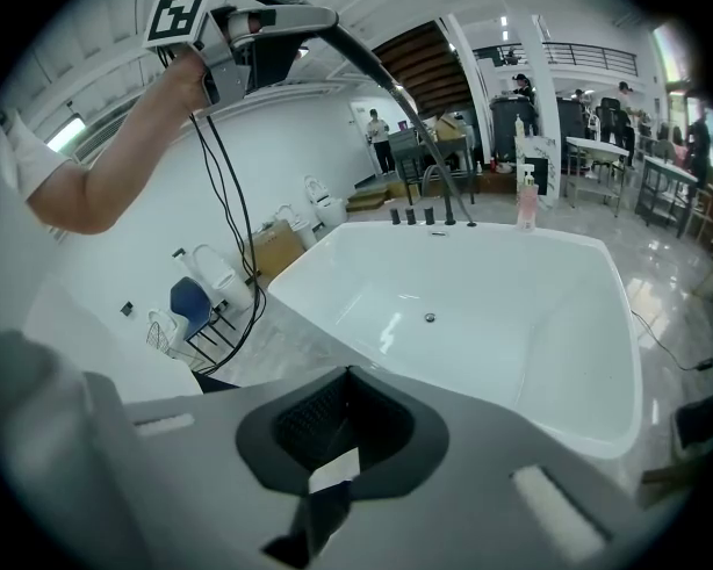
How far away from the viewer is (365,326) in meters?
1.085

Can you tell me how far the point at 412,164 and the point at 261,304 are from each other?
10.056 ft

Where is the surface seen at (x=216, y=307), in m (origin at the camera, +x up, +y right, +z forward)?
(-0.353, -2.184, 2.289)

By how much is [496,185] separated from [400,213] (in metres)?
1.479

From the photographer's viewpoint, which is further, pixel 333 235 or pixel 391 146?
pixel 391 146

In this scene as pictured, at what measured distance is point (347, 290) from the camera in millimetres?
1255

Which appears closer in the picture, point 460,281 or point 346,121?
point 460,281

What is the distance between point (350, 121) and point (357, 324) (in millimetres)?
4614

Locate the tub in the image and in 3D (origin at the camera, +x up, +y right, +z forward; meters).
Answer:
[502,329], at (-0.222, 0.728, 0.722)

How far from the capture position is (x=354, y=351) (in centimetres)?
47.2

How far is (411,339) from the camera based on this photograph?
914 mm

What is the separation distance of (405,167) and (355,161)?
1.663 metres

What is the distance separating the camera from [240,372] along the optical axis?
1317 mm

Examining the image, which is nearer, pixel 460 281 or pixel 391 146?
pixel 460 281

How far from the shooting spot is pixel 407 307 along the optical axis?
1.070 meters

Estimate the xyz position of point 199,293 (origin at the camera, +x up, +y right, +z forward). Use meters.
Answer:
(-0.093, -1.670, 1.480)

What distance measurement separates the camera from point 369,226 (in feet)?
3.468

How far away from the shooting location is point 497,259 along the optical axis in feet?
2.139

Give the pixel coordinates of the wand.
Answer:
(368,62)
